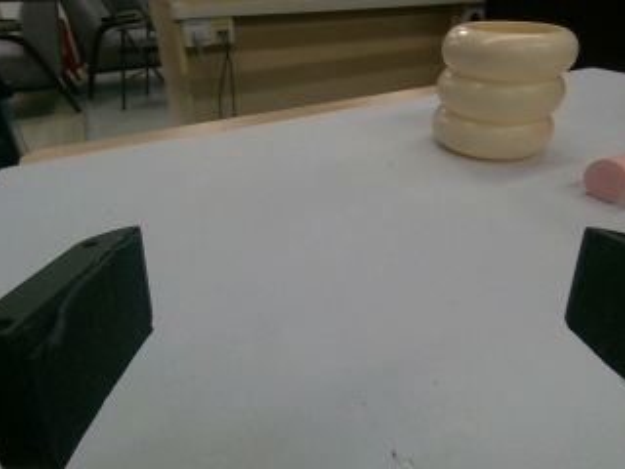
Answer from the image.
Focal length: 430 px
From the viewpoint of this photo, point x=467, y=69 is 0.334 m away.
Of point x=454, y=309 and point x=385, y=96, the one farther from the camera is point x=385, y=96.
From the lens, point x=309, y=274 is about 0.238 m away.
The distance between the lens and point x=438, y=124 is 0.379 m.
